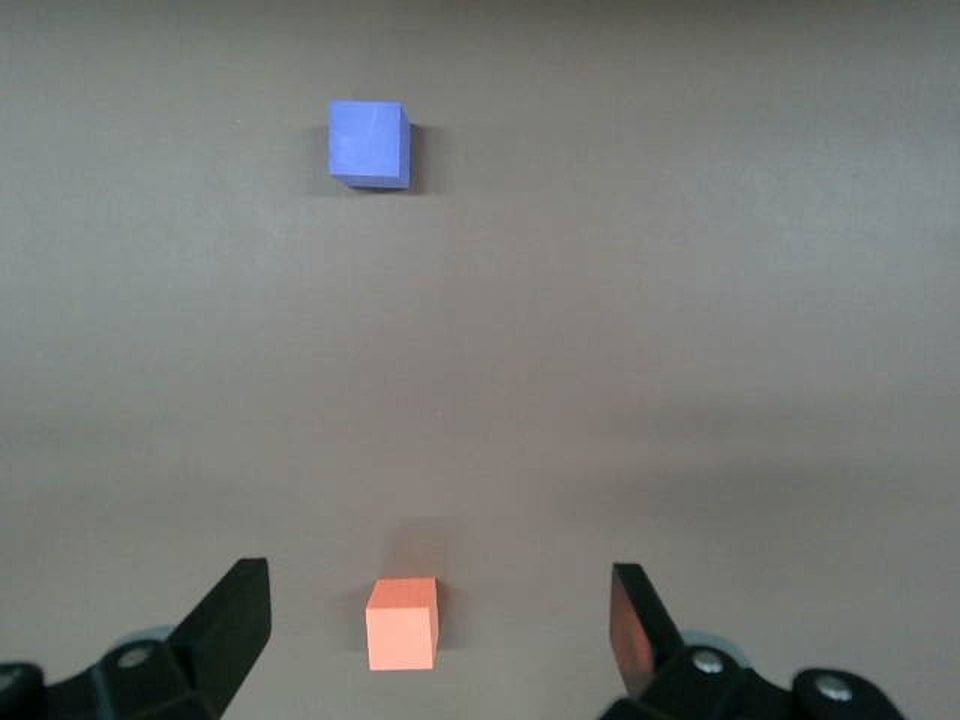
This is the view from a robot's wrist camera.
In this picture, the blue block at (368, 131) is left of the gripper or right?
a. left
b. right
a. left
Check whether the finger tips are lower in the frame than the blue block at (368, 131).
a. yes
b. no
a. yes
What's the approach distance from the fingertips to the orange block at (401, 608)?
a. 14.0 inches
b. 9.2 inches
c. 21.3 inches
a. 14.0 inches
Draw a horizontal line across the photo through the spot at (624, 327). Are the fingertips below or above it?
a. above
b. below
b. below
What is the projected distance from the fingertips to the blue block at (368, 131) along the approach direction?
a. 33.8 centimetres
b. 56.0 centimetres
a. 33.8 centimetres
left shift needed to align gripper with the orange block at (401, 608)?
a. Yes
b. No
a. Yes
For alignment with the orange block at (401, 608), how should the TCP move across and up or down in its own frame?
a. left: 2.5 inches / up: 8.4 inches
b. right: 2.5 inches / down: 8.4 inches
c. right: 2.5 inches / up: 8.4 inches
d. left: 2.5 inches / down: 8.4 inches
d. left: 2.5 inches / down: 8.4 inches
